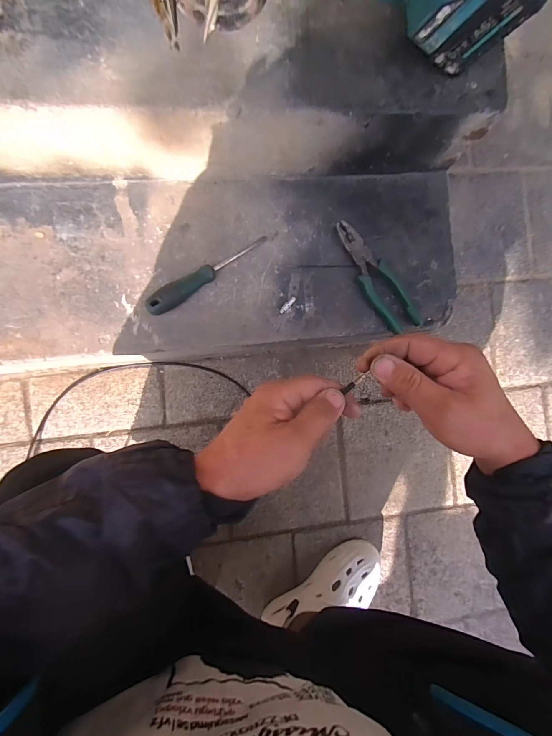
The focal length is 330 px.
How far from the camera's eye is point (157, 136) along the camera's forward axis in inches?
16.36

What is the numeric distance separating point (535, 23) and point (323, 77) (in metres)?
0.740

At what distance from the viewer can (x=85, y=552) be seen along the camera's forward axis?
22.9cm

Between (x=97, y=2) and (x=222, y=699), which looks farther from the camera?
(x=97, y=2)

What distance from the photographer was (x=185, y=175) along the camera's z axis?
497 millimetres

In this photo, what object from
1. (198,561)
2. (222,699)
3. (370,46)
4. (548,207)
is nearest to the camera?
(222,699)

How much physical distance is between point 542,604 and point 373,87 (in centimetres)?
56.1

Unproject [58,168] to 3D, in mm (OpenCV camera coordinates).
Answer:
(-294, -270, 450)

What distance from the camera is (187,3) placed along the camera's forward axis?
1.173ft

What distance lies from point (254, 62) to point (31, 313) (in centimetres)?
43.3

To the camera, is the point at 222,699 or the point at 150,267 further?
the point at 150,267

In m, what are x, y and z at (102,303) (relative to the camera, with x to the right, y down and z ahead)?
(-0.254, -0.095, 0.489)

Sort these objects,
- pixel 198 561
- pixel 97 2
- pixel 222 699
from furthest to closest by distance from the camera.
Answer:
pixel 198 561, pixel 97 2, pixel 222 699

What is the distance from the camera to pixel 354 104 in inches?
15.84

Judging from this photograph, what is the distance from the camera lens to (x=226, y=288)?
1.686 feet

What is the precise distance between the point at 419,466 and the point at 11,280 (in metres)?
0.824

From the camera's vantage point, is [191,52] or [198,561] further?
[198,561]

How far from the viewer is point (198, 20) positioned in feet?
1.203

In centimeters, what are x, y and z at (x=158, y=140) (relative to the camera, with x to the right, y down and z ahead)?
(-14.9, -28.8, 42.3)

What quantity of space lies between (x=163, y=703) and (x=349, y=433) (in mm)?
542

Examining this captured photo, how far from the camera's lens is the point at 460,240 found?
2.487ft

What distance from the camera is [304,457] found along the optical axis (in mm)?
254

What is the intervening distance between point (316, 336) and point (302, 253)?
0.133 meters
